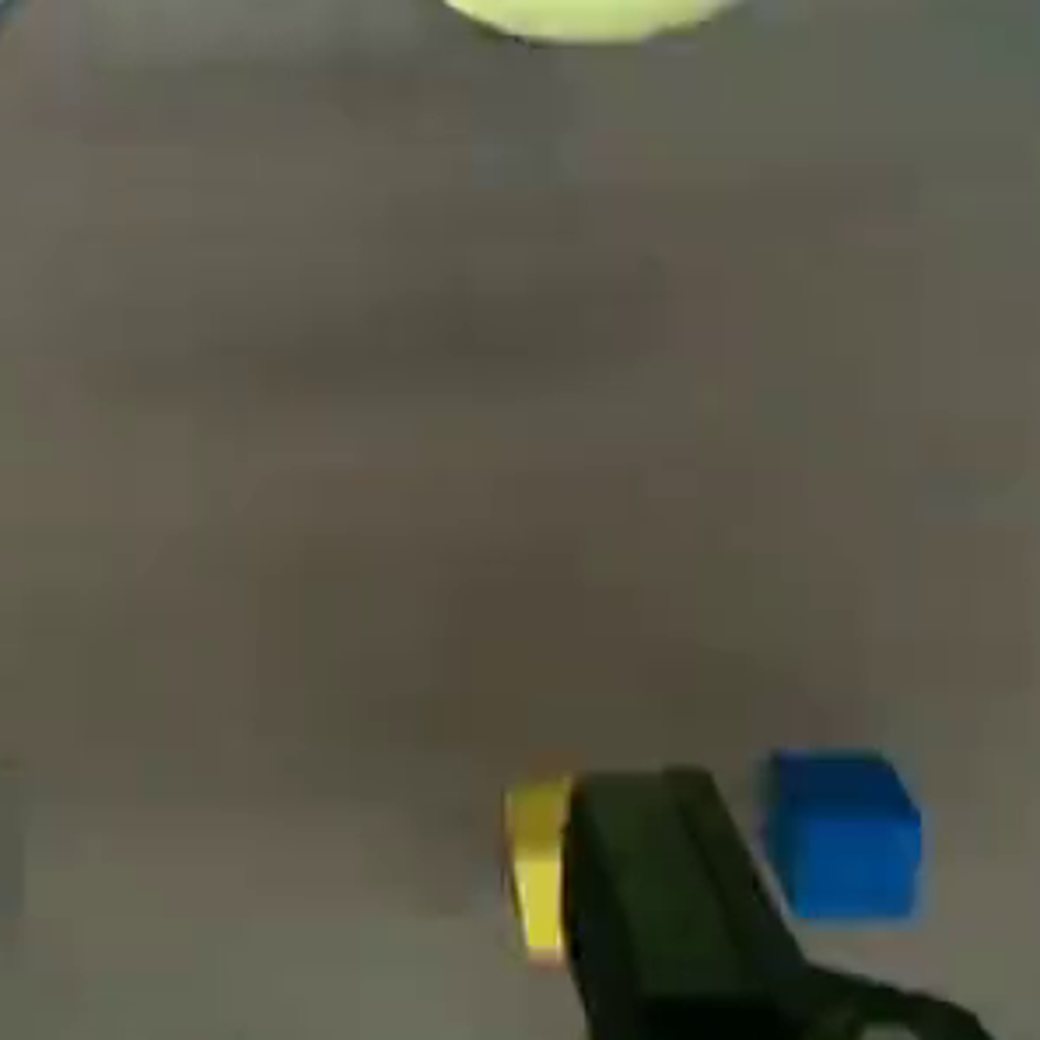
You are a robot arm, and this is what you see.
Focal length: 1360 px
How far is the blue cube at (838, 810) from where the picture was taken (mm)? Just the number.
547
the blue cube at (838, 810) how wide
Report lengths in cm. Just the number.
6.3
